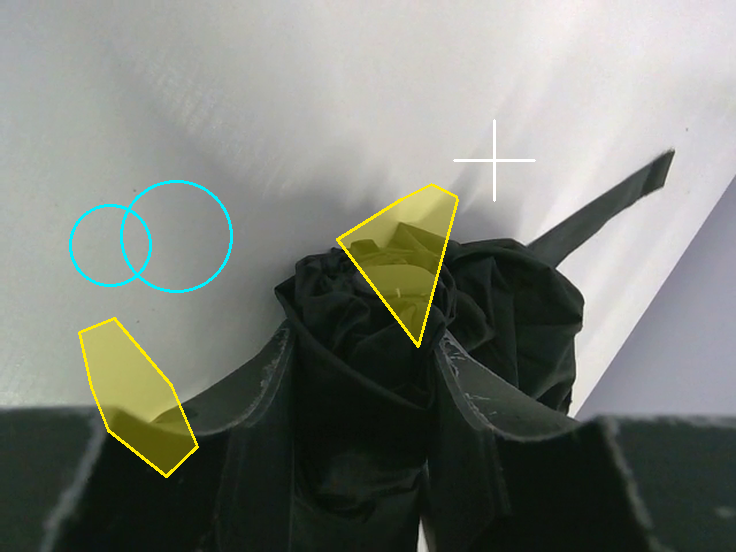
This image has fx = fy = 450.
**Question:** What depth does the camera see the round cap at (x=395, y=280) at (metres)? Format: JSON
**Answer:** {"estimate_m": 0.136}

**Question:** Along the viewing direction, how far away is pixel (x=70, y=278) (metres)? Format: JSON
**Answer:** {"estimate_m": 0.102}

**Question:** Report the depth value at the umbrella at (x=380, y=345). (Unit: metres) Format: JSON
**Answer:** {"estimate_m": 0.119}

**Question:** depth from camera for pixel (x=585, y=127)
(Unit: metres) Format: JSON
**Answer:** {"estimate_m": 0.232}

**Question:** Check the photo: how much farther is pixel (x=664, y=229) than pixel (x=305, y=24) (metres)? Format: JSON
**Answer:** {"estimate_m": 0.341}

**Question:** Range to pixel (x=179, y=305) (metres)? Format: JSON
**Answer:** {"estimate_m": 0.124}

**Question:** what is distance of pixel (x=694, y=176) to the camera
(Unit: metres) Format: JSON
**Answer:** {"estimate_m": 0.432}

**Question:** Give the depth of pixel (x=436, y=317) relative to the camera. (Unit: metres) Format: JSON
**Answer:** {"estimate_m": 0.125}

